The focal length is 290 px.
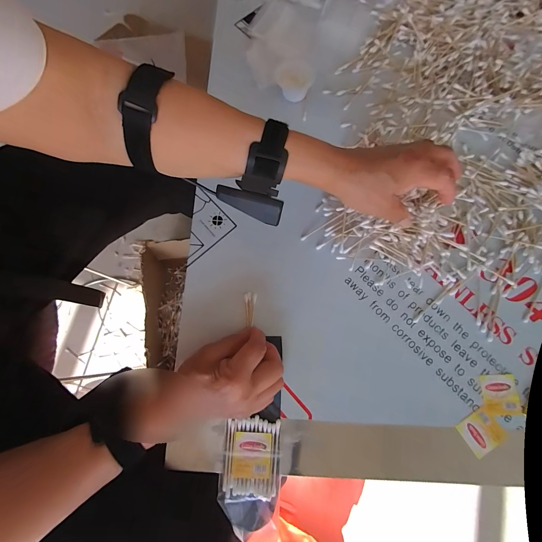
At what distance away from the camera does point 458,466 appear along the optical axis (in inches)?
12.45

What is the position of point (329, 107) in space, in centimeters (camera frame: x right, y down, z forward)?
(8.6, -24.0, 42.7)

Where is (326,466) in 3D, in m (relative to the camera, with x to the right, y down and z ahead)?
(0.060, 0.212, 0.315)

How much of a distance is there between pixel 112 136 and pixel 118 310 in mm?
682

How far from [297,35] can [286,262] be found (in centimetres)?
34.9

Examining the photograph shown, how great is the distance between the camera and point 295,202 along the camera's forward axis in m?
0.385

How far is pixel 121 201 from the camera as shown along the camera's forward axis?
1.317 feet

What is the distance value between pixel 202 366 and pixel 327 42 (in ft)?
1.609

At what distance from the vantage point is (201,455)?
1.059 ft

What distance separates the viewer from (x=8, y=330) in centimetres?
31.5

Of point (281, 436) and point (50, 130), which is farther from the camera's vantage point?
point (281, 436)

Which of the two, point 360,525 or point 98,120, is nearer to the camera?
point 98,120

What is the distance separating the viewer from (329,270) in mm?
372

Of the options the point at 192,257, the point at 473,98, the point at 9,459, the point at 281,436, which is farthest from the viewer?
the point at 473,98

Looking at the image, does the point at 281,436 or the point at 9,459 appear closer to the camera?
the point at 9,459

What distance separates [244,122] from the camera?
0.257 m

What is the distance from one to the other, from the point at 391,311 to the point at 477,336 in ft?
0.344

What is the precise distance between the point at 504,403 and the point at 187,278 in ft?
1.310

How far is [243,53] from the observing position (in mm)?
438

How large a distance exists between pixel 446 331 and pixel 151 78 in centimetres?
40.1

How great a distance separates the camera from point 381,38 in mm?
445

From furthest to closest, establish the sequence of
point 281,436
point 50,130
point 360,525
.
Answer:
point 360,525 → point 281,436 → point 50,130

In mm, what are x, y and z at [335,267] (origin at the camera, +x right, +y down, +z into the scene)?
(82, -5, 372)
